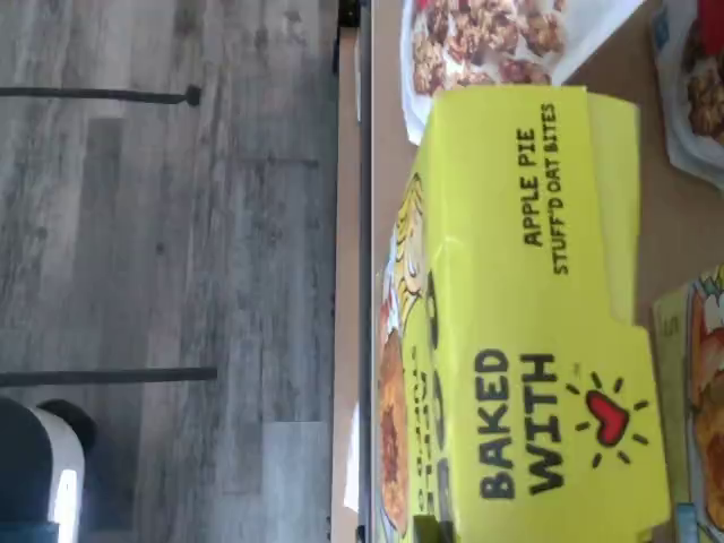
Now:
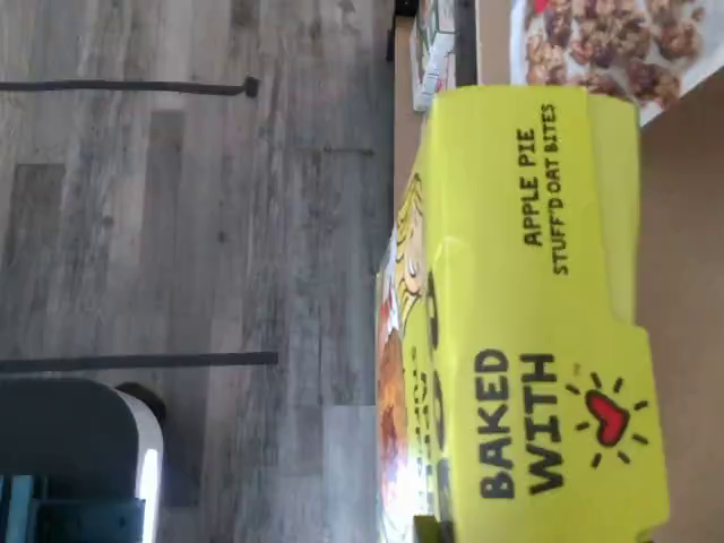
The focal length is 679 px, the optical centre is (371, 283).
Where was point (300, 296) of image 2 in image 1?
[241, 310]
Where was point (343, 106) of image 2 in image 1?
[288, 116]
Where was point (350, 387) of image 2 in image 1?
[291, 403]
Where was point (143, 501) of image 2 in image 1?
[57, 525]
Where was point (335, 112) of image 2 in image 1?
[280, 122]
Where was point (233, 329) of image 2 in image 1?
[170, 344]
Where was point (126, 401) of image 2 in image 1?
[42, 420]
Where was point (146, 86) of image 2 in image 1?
[85, 94]
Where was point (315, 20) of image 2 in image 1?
[260, 29]
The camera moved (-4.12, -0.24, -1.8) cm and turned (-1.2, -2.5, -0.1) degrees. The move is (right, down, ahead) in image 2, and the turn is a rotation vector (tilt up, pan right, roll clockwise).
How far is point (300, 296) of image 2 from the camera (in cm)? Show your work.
In image 1: (241, 310)
Lens distortion: small
With the camera's turn undone = (241, 310) rotated by (1.2, 2.5, 0.1) degrees = (272, 295)
Shift in x = 272 − 300 = -28 px
Pixels from centre = 272 − 371 = -99 px
Depth = (focal length × move right − pixels from centre × move ahead) / shift = (679 × (-4.12) − (-99) × (-1.8)) / (-28) = (-2797.48 − 178.2) / (-28) = -2975.68 / (-28) = 106.3 cm
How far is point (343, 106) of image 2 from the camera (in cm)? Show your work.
In image 1: (288, 116)
Lens distortion: small
With the camera's turn undone = (288, 116) rotated by (1.2, 2.5, 0.1) degrees = (318, 101)
Shift in x = 318 − 343 = -25 px
Pixels from centre = 318 − 371 = -53 px
Depth = (focal length × move right − pixels from centre × move ahead) / shift = (679 × (-4.12) − (-53) × (-1.8)) / (-25) = (-2797.48 − 95.4) / (-25) = -2892.88 / (-25) = 115.7 cm
